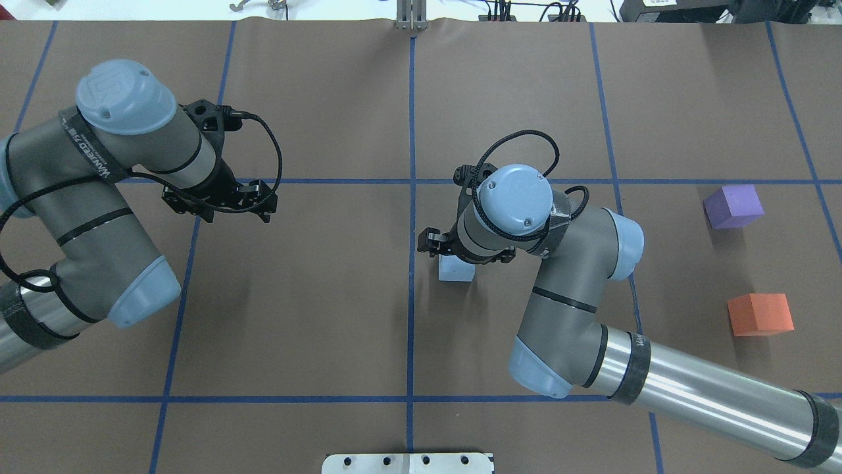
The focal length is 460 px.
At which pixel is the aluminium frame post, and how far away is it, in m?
(411, 15), 0.991 m
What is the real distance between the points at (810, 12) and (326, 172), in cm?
124.5
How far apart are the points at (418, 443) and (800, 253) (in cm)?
77.9
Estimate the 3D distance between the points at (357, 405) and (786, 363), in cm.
73.4
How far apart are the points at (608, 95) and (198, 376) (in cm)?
95.8
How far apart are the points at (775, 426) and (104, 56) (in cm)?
130.0
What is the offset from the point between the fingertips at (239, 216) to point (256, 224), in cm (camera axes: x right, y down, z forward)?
-1.4, 1.1, 11.9
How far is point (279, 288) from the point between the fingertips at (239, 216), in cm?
15.3
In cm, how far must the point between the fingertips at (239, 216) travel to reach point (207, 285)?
17.0
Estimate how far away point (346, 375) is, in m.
0.767
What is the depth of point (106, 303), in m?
0.471
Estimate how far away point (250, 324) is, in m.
0.795
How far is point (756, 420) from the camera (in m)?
0.470
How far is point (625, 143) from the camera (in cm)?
93.2
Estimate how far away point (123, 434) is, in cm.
73.1
